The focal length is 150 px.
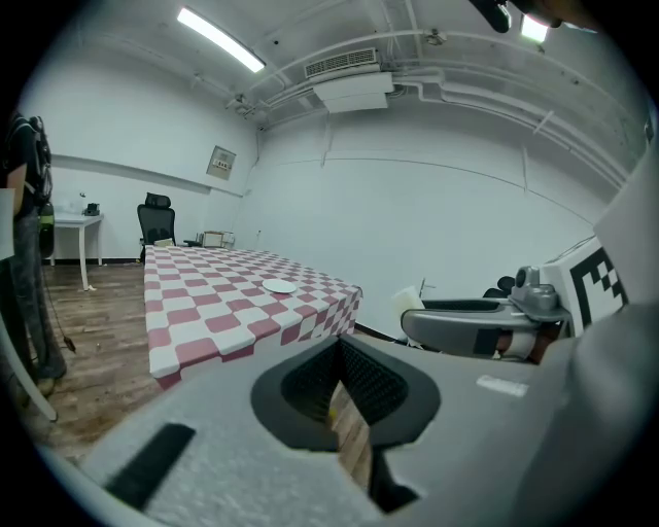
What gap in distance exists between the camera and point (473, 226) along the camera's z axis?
4.094 feet

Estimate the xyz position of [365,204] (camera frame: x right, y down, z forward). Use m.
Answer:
(0.388, -0.679, 1.763)

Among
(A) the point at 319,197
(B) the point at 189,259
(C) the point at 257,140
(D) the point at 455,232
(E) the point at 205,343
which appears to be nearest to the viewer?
(E) the point at 205,343

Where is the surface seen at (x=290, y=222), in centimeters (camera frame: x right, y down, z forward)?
(-61.7, -57.6, 223.8)

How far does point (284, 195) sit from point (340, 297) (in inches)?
84.84

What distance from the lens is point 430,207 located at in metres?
1.441

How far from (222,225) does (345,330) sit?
118.99 inches

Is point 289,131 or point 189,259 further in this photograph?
point 289,131

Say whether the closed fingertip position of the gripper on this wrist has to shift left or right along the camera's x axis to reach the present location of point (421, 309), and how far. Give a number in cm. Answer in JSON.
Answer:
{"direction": "right", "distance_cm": 7.0}

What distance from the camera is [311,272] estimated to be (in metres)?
1.089

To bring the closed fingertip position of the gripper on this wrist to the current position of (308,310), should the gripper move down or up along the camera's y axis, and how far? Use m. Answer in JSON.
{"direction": "down", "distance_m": 0.122}

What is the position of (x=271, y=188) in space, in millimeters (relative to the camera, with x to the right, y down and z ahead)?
(-1058, -1261, 2456)

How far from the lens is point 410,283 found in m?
1.540

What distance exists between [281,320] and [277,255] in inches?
39.21

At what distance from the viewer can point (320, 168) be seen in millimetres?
2035

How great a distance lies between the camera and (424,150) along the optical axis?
143.7 cm

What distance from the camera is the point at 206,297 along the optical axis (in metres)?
0.400

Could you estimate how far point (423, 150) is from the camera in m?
1.443

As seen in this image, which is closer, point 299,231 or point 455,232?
point 455,232

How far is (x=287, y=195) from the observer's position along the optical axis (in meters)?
2.280

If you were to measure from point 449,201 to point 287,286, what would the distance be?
5.739ft

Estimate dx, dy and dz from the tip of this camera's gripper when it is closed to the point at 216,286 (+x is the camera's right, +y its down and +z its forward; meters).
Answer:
(-0.434, 0.040, 0.383)

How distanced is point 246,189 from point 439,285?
11.788 feet

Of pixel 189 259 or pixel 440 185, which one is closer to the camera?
pixel 189 259

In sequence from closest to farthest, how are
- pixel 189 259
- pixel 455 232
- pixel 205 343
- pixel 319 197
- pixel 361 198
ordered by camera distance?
1. pixel 205 343
2. pixel 189 259
3. pixel 455 232
4. pixel 361 198
5. pixel 319 197

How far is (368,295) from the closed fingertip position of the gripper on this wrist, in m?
1.716

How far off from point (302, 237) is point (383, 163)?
1436mm
